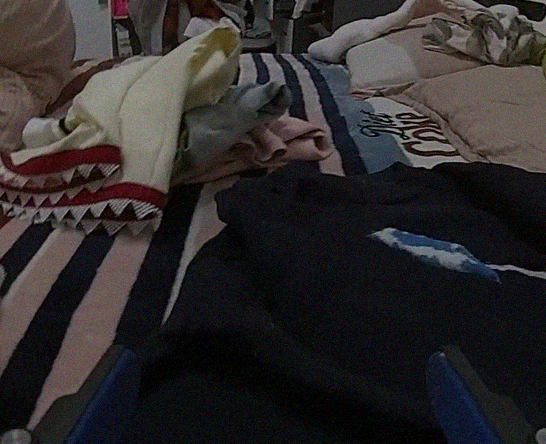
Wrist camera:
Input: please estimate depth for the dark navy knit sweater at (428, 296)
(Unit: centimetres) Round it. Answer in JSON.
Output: {"value_cm": 26}
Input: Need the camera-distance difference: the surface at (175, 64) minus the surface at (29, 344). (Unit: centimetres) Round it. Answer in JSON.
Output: {"value_cm": 18}
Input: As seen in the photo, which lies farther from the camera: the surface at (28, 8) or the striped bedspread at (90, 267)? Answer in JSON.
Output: {"value": "surface at (28, 8)"}
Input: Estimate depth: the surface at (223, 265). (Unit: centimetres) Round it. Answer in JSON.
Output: {"value_cm": 28}
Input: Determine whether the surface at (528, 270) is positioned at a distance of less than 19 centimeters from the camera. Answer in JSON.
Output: {"value": false}
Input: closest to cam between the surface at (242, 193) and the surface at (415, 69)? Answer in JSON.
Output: {"value": "surface at (242, 193)"}
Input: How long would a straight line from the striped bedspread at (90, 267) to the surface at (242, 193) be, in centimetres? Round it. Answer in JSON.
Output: {"value_cm": 14}
